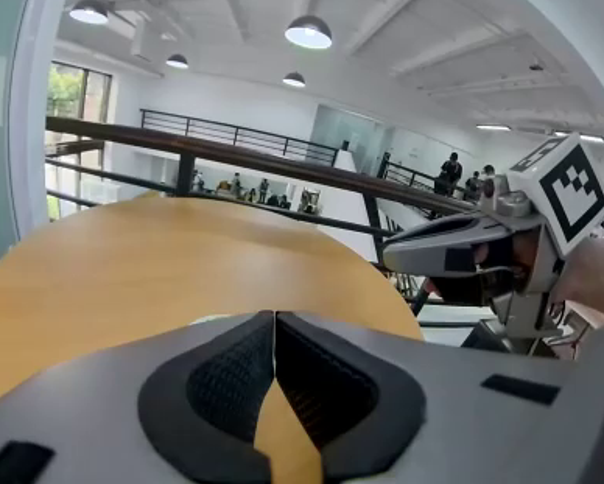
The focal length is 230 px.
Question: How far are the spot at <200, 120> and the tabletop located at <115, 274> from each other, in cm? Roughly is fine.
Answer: around 661 cm

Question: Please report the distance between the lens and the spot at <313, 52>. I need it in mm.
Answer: around 4943 mm

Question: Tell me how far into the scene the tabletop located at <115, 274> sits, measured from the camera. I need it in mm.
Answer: around 418 mm

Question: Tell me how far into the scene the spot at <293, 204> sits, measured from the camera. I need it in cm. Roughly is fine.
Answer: around 602 cm

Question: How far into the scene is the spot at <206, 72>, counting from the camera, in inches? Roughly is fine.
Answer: around 195 in

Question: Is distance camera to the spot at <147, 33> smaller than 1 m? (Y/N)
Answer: N

